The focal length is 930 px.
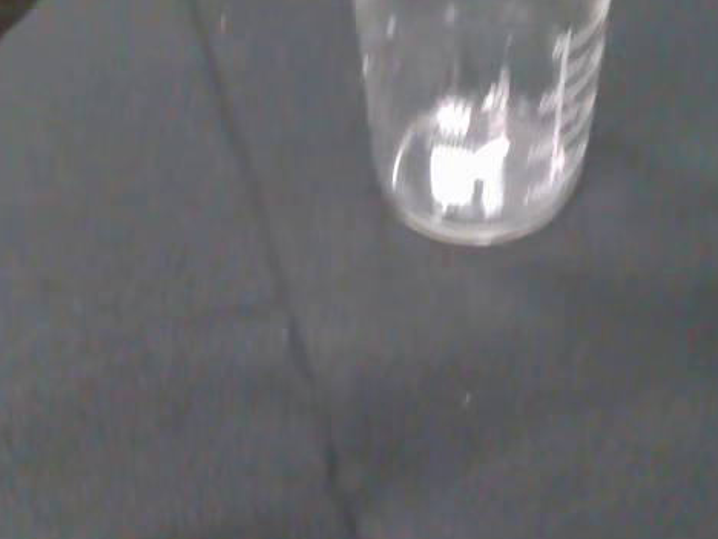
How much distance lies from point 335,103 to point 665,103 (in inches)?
4.24

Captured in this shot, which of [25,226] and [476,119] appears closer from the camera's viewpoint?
[476,119]

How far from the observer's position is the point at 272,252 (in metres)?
0.28

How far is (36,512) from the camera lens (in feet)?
0.79

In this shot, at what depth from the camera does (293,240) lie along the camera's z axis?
287mm

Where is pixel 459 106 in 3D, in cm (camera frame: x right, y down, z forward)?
(2.5, -4.1, 23.9)

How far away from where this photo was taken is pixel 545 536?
22.8 cm

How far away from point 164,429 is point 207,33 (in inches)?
6.25

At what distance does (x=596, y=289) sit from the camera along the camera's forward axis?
0.27 meters

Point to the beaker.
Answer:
(479,89)

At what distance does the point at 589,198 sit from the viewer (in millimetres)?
287

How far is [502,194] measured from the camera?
0.26m

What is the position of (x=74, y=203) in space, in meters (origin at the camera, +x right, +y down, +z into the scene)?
(-0.091, -0.021, 0.303)

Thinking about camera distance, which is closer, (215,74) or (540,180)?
(540,180)

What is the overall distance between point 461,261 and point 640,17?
0.12 meters

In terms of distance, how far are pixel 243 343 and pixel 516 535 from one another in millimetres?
93

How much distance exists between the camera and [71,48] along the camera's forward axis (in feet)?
1.14
